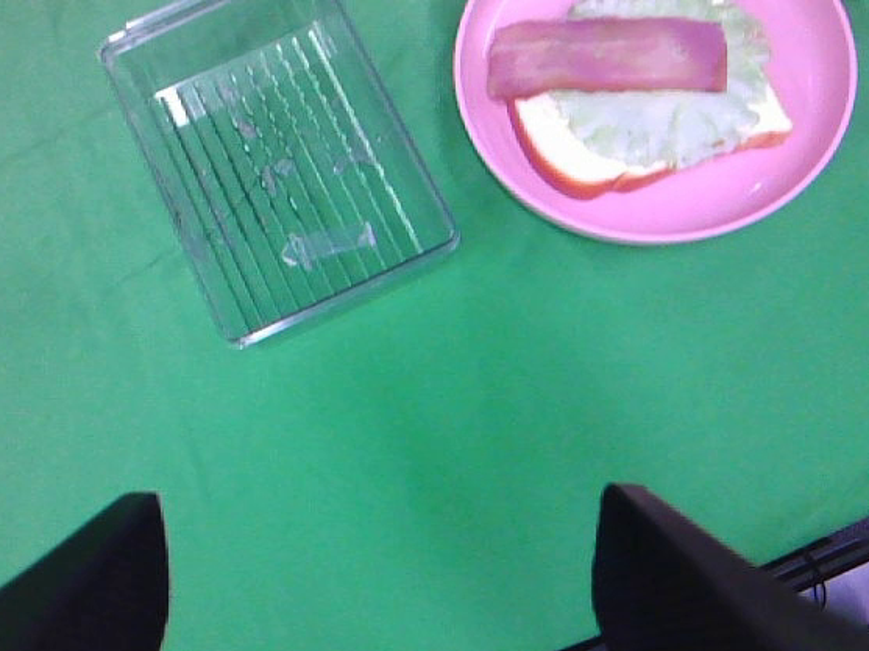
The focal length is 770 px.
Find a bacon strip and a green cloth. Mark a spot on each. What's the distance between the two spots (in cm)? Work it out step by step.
Bacon strip: at (590, 53), depth ≈ 41.9 cm
Green cloth: at (378, 476), depth ≈ 41.7 cm
Gap across the image ≈ 25.6 cm
Depth gap = 41.9 - 41.7 = 0.2 cm
Total distance = √(gap across the image² + depth gap²) = √(25.6² + 0.2²) = 25.6 cm
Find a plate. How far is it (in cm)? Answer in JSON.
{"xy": [712, 199], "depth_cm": 42.6}
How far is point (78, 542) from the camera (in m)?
0.098
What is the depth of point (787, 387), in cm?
40.9
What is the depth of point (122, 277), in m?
0.451
